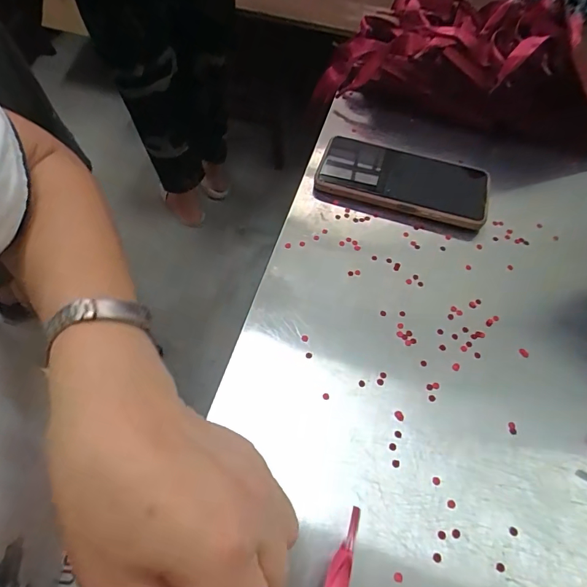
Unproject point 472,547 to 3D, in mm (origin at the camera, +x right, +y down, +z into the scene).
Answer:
(109, 154, 257)

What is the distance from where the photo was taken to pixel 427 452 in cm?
28.7

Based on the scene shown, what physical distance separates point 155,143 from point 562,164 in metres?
0.94

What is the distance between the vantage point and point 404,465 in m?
0.28

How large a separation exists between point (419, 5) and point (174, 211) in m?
1.09

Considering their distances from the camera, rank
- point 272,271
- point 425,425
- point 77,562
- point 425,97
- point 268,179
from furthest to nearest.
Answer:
1. point 268,179
2. point 425,97
3. point 272,271
4. point 425,425
5. point 77,562

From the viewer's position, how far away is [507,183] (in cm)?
50.4

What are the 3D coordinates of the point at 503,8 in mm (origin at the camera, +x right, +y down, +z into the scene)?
(230, -312, 464)

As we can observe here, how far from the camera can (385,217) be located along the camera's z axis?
0.41 m

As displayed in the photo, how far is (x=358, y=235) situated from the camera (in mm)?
384

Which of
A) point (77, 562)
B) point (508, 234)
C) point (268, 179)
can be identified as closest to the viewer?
point (77, 562)

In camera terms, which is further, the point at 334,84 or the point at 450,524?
the point at 334,84

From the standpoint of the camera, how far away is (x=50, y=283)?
243 mm

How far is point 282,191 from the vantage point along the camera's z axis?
5.501ft

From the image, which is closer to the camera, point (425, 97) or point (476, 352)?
point (476, 352)

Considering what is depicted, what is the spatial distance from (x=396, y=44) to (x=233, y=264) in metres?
0.88

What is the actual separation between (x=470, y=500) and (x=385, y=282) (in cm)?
17.2

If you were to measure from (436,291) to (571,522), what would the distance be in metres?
0.18

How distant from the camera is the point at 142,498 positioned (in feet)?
0.51

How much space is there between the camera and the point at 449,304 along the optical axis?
0.35 metres

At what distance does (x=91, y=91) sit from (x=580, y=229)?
1691 millimetres

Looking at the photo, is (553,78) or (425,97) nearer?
(553,78)

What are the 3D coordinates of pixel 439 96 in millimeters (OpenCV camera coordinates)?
(160, -216, 464)
